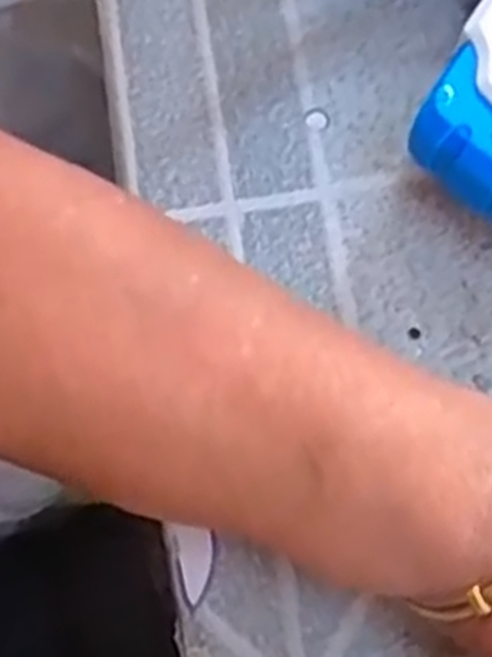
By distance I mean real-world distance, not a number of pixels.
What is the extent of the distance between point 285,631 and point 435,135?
133 millimetres

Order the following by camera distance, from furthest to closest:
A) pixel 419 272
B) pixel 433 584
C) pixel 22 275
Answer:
pixel 419 272 > pixel 22 275 > pixel 433 584

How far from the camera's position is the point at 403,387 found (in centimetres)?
22.5

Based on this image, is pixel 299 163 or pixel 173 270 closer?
pixel 173 270

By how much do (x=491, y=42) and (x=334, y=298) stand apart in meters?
0.081

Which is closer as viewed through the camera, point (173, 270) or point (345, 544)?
point (345, 544)

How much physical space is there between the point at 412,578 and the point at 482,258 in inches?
4.08

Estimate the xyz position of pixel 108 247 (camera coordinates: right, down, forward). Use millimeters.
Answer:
(-33, -19, 238)

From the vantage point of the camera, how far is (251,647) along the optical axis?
24.9cm

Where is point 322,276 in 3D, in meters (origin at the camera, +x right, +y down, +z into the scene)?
(0.022, -0.015, 0.280)

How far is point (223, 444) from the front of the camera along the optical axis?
0.222 metres

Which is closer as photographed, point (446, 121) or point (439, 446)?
point (439, 446)

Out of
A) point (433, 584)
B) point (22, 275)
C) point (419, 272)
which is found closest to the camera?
point (433, 584)

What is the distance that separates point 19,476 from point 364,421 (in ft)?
0.647

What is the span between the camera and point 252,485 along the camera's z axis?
8.70 inches

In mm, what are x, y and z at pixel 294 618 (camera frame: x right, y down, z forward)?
(12, 73, 250)

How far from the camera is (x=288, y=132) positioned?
29.6 centimetres

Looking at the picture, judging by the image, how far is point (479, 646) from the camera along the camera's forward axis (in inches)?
8.16

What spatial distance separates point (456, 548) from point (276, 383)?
2.09 inches

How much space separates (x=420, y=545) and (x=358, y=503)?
0.62 inches

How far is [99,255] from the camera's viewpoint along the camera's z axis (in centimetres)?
23.7

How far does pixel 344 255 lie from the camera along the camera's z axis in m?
0.282

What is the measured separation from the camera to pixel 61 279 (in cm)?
23.4
